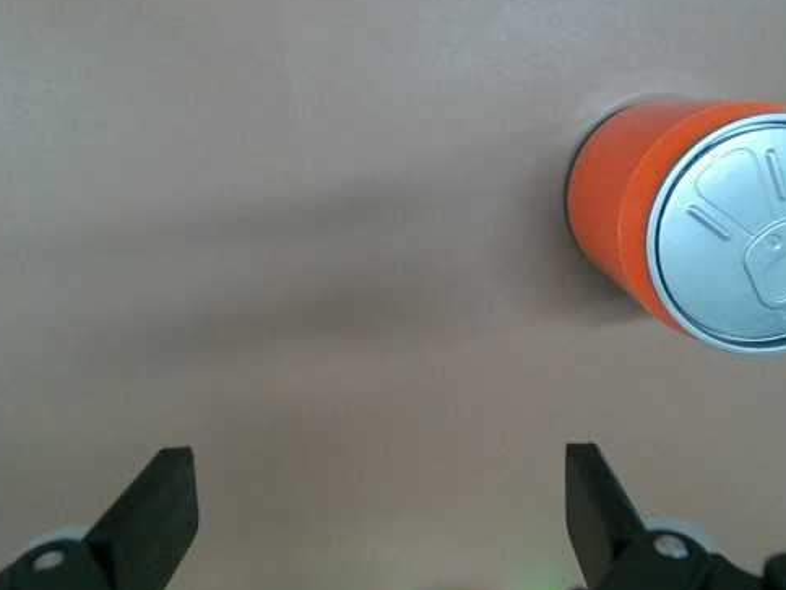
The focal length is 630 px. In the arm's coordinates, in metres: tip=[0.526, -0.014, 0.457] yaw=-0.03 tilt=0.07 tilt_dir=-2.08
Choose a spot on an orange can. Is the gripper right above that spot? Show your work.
Orange can: pixel (741, 215)
Spot straight below the gripper: (423, 201)
Error right in the picture ≈ 0.216 m
Error up in the picture ≈ 0.018 m, after correcting for the viewing angle (in raw pixels, the point is below the landing spot)
Picture right, in the arm's axes = (cos(yaw), sin(yaw)) = (cos(-0.03), sin(-0.03)) = (1.000, -0.030)
Picture up, in the arm's axes = (-sin(yaw), cos(yaw)) = (0.030, 1.000)
Move = error right × picture right + error up × picture up = 0.216 × (1.000, -0.030) + 0.018 × (0.030, 1.000) = (0.217, 0.012) m
Target = tip + move = (0.526, -0.014) + (0.217, 0.012) = (0.743, -0.002) m
Length of the move = √(0.217² + 0.012²) = 0.217 m
Lined up (within 0.02 m)? 0.217 ≥ 0.02, so no
